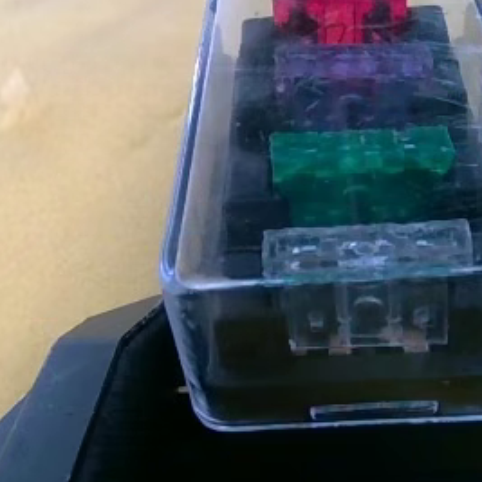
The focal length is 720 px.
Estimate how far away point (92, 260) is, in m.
0.13
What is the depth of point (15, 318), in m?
0.12
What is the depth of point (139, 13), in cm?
19.4
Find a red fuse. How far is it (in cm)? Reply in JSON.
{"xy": [338, 11], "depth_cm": 10.5}
